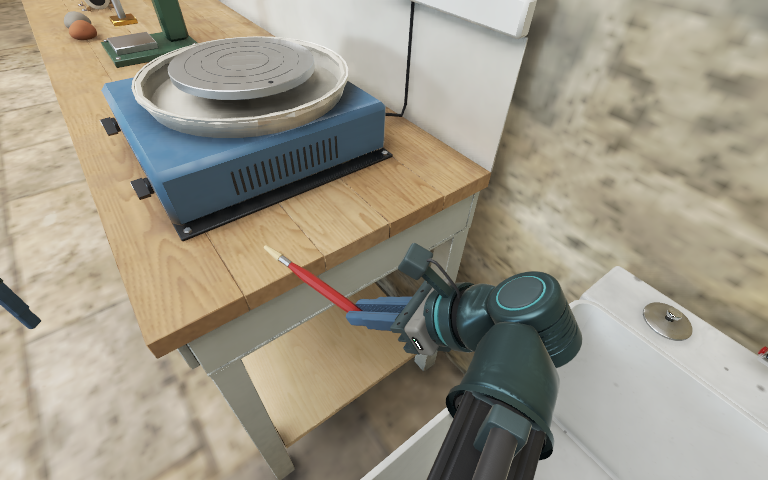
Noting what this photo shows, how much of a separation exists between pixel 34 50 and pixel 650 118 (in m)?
4.94

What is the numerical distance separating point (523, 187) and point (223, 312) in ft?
2.10

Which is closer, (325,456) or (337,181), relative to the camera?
(337,181)

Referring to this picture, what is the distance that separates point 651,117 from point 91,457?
1.70 metres

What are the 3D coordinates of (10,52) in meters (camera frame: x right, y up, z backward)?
(-3.406, 1.710, -3.481)

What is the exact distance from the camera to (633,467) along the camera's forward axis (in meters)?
0.67

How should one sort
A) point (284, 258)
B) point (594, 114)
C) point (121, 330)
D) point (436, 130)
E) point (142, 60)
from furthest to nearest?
point (121, 330), point (142, 60), point (436, 130), point (594, 114), point (284, 258)

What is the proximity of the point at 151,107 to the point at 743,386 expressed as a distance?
99.8 cm

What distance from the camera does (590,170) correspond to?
0.69m

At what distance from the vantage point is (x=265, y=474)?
1179 millimetres

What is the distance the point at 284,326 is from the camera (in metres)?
0.71

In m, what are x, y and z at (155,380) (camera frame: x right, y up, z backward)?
(-0.825, -0.507, -1.377)

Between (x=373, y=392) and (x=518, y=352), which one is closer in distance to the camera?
(x=518, y=352)

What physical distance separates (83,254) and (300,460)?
1.43 metres

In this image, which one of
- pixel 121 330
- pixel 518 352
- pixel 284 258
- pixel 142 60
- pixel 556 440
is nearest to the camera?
pixel 518 352

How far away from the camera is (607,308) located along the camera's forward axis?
606 millimetres

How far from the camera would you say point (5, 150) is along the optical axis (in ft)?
7.79

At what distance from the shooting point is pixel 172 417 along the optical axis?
128.9cm

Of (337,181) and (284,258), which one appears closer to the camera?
(284,258)

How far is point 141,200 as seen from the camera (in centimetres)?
72.9

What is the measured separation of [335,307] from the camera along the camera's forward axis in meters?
1.35

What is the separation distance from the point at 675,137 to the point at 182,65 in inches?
33.89

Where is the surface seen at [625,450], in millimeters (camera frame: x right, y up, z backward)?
(424, -370, -671)
